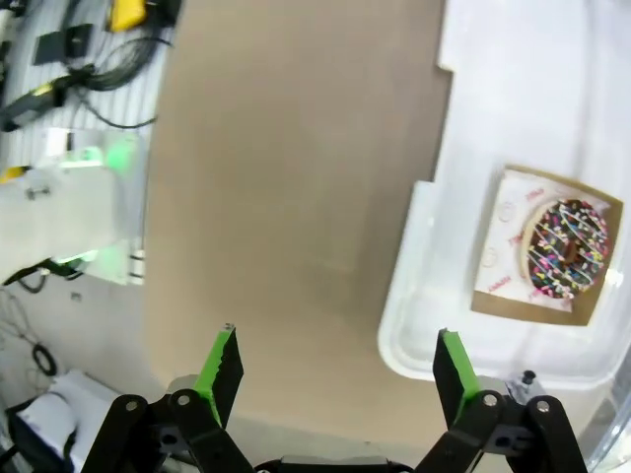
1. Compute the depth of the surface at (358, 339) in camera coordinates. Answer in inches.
It's about 14.0 inches away.
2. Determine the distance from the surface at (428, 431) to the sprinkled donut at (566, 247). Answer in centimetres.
I'd say 26.3 centimetres.
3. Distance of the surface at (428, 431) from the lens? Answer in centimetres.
It's 37.7 centimetres away.
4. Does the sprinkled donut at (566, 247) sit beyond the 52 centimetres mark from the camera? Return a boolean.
False
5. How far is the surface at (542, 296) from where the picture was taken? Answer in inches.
Around 11.8 inches.
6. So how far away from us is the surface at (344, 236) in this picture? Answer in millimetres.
That's 330 millimetres.
